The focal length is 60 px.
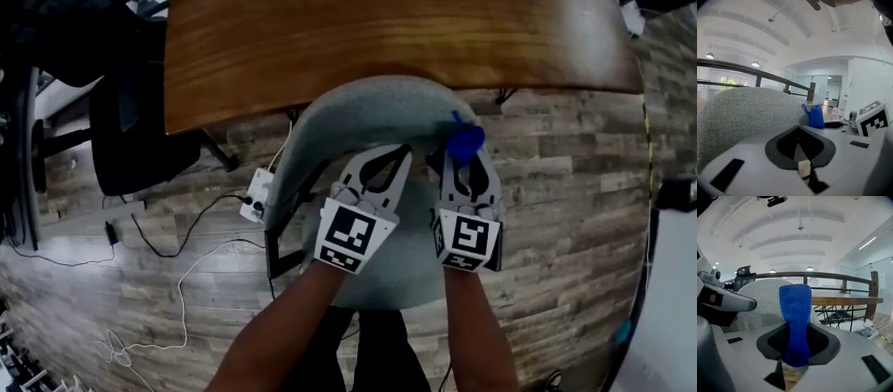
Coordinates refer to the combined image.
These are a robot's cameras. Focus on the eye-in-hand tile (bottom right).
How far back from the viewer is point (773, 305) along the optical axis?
0.148 m

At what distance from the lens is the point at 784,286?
10.1 cm

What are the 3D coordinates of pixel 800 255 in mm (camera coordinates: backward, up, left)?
(-4110, 3067, -411)

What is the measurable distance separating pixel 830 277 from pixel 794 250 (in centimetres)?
417.4

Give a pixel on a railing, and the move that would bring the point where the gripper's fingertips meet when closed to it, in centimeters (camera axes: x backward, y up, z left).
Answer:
[844, 278], offset (-60.3, 30.3, -75.9)

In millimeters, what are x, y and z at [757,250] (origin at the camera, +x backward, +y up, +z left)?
(-3263, 3186, 2769)

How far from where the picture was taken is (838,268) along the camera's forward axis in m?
2.848

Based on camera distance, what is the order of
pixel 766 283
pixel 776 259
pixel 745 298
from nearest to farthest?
pixel 745 298
pixel 766 283
pixel 776 259

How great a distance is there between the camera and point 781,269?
5868mm

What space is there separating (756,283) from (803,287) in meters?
0.172

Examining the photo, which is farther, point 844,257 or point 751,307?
point 844,257

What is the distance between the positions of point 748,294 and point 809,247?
453.2cm

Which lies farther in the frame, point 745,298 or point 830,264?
point 830,264

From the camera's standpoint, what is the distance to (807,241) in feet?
9.017

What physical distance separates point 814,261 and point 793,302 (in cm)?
560.6

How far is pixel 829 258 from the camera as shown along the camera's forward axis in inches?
117.66

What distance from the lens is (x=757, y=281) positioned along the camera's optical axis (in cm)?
18.3
